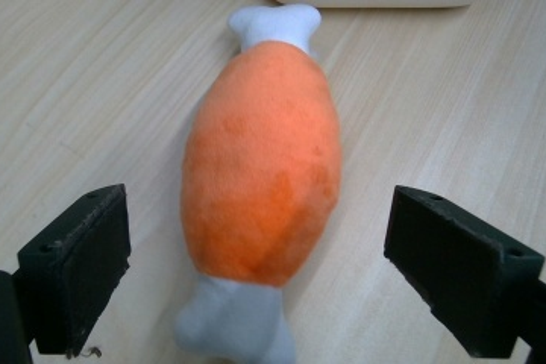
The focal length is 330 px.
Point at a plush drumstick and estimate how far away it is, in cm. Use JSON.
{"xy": [261, 166], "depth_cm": 13.8}
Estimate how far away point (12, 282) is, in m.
0.062
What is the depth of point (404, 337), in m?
0.163
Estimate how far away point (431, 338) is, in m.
0.163
